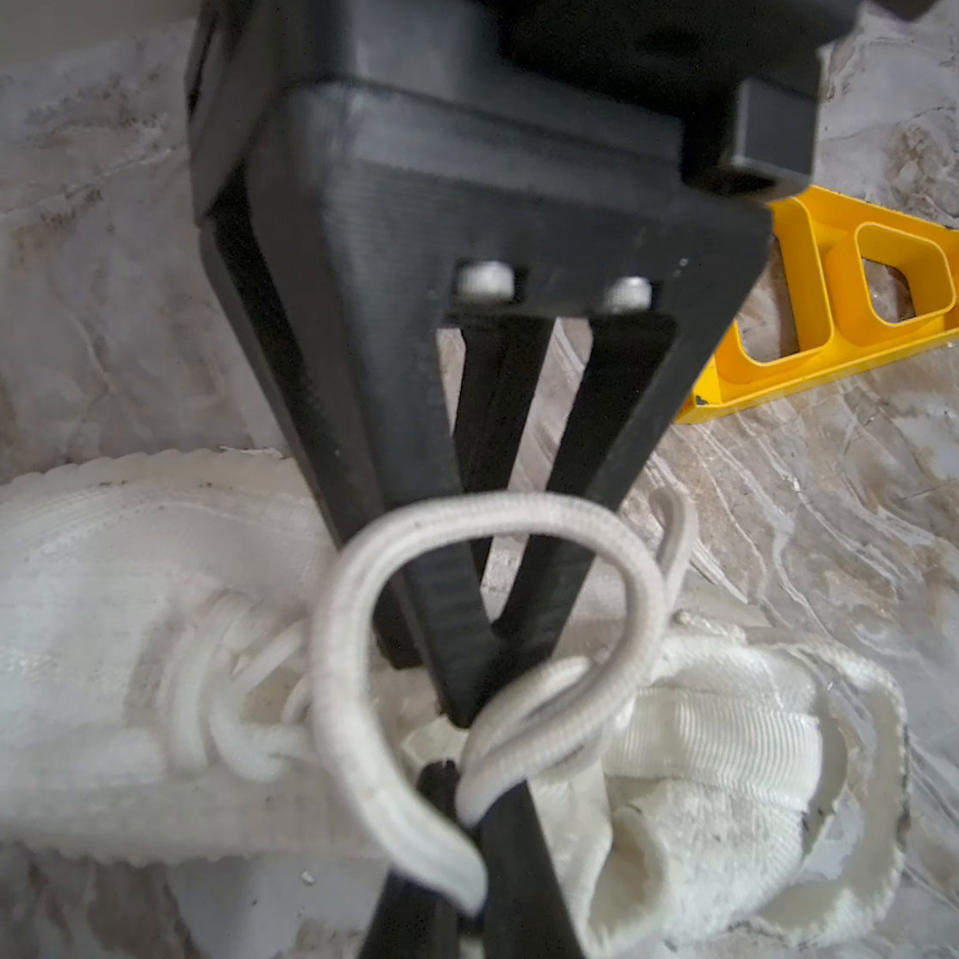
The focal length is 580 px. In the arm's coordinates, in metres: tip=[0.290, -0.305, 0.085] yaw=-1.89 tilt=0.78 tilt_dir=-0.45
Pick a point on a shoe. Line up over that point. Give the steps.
Shoe: at (53, 662)
Where the gripper would land: (437, 734)
Offset right in the image ≈ -0.080 m
Offset up in the image ≈ 0.019 m
Image right, in the arm's axes = (cos(yaw), sin(yaw)) = (cos(-1.89), sin(-1.89)) = (-0.314, -0.949)
Image up, in the arm's axes = (-sin(yaw), cos(yaw)) = (0.949, -0.314)
Move = offset right × image right + offset up × image up = -0.080 × (-0.314, -0.949) + 0.019 × (0.949, -0.314) = (0.043, 0.070) m
Target = tip + move = (0.290, -0.305) + (0.043, 0.070) = (0.333, -0.235) m
Distance to move = √(0.043² + 0.070²) = 0.082 m
Lined up to begin with (within 0.02 m)? 0.082 ≥ 0.02, so no
